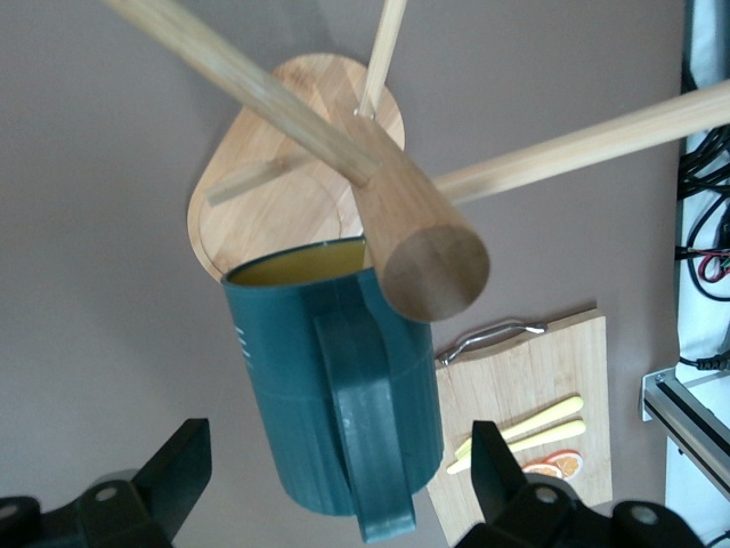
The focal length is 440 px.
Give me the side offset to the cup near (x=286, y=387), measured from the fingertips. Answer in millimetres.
Left by 16 millimetres

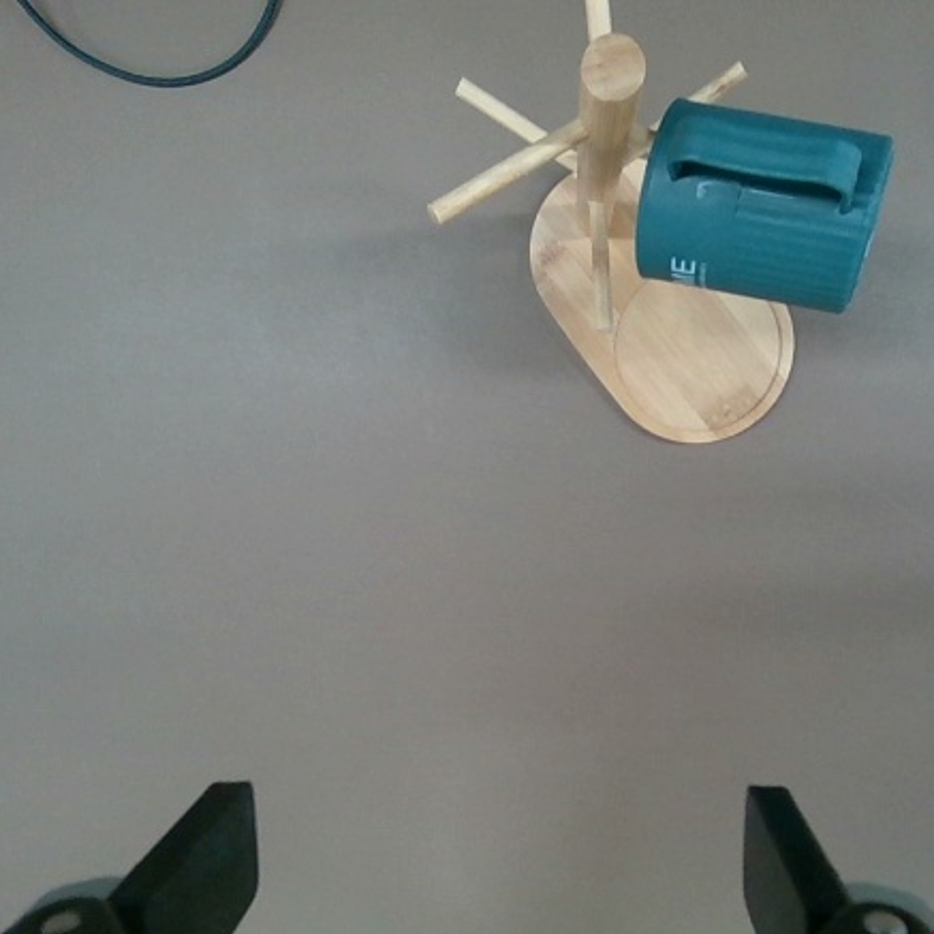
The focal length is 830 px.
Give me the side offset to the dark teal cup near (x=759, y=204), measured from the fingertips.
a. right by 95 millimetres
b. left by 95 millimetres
a. right by 95 millimetres

